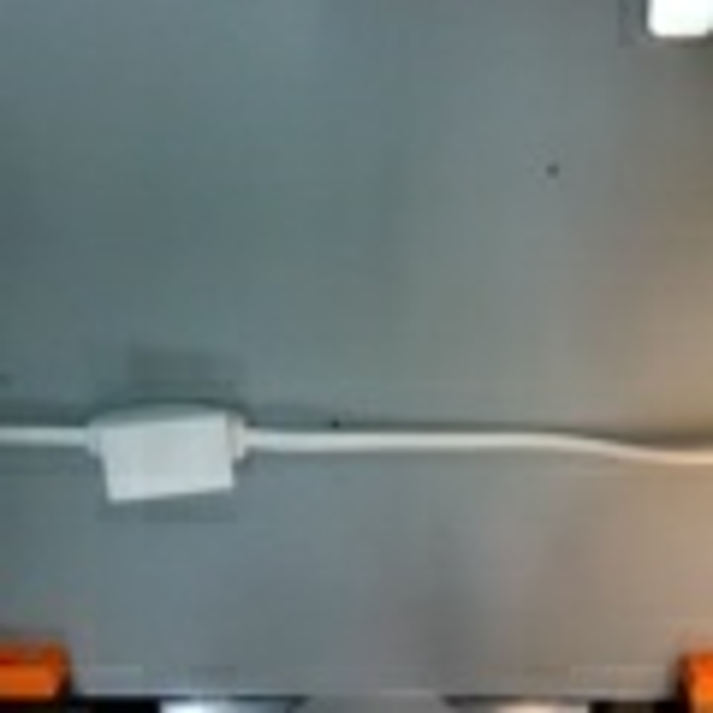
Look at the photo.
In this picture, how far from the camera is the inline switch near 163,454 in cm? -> 32.3 centimeters.
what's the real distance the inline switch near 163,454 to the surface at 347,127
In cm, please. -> 13.2 centimeters.
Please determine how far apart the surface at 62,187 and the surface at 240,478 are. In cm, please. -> 12.6 centimeters.
